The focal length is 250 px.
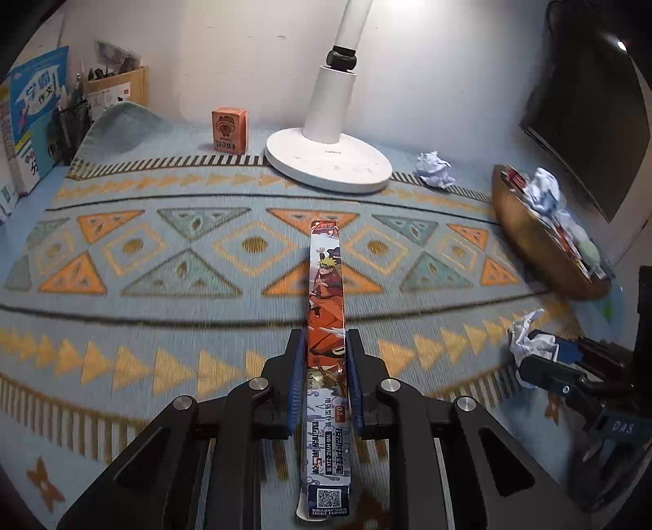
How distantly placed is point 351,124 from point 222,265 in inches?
12.81

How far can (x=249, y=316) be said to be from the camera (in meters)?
0.144

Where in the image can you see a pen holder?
[73,122]

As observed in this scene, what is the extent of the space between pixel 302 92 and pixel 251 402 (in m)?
0.388

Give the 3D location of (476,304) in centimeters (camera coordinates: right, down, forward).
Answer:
(13.8, 2.9, 19.3)

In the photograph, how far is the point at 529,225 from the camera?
0.205 metres

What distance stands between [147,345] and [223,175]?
0.608 feet

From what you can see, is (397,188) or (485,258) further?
(397,188)

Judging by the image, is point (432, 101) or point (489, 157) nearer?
point (432, 101)

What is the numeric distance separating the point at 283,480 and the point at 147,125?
0.406 meters

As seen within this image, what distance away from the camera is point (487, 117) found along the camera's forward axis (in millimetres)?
347

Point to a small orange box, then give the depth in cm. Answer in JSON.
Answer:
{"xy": [229, 131], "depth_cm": 23.9}

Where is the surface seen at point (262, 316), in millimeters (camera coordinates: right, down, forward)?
(-37, 26, 145)

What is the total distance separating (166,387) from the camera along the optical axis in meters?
0.103

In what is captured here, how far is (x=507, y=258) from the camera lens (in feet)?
0.856

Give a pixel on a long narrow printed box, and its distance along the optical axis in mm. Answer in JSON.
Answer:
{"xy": [326, 294], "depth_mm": 135}

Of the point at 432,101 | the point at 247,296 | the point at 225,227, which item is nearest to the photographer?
the point at 247,296

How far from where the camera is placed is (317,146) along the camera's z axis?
283mm

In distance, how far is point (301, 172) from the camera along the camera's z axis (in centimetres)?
23.4

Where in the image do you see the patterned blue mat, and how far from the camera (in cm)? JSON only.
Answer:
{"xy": [163, 253], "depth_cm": 15.6}

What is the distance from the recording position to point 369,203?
0.828 feet
